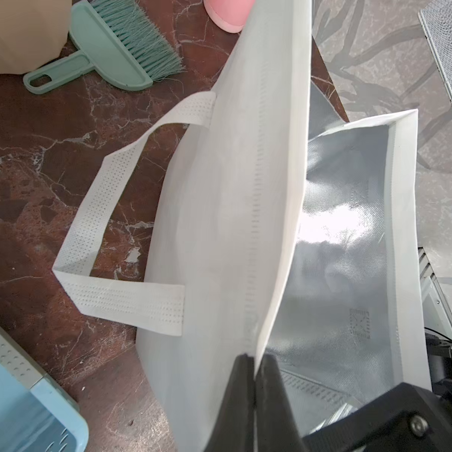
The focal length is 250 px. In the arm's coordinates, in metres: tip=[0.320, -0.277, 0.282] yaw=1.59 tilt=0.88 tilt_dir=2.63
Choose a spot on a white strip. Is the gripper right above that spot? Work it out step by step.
White strip: pixel (107, 305)
Spot straight below the gripper: (232, 357)
Gap right in the image ~ -0.047 m
Gap up in the image ~ 0.020 m
Image right, in the arm's axes = (cos(yaw), sin(yaw)) = (cos(1.59), sin(1.59)) = (-0.019, 1.000)
Image up, in the arm's axes = (-sin(yaw), cos(yaw)) = (-1.000, -0.019)
Move = gap right * image right + gap up * image up = -0.047 * (-0.019, 1.000) + 0.020 * (-1.000, -0.019) = (-0.019, -0.047) m
Goal = tip + move = (0.320, -0.277) + (-0.019, -0.047) = (0.301, -0.324) m
Distance to move = sqrt((-0.019)**2 + (-0.047)**2) = 0.051 m
Lined up (within 0.02 m)? 0.051 >= 0.02, so no
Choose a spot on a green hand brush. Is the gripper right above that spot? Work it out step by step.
Green hand brush: pixel (120, 43)
Spot straight below the gripper: (232, 357)
Gap right in the image ~ -0.068 m
Gap up in the image ~ 0.342 m
Image right, in the arm's axes = (cos(yaw), sin(yaw)) = (cos(1.59), sin(1.59)) = (-0.019, 1.000)
Image up, in the arm's axes = (-sin(yaw), cos(yaw)) = (-1.000, -0.019)
Move = gap right * image right + gap up * image up = -0.068 * (-0.019, 1.000) + 0.342 * (-1.000, -0.019) = (-0.341, -0.074) m
Goal = tip + move = (0.320, -0.277) + (-0.341, -0.074) = (-0.021, -0.351) m
Distance to move = sqrt((-0.341)**2 + (-0.074)**2) = 0.349 m
Lined up (within 0.02 m)? 0.349 >= 0.02, so no
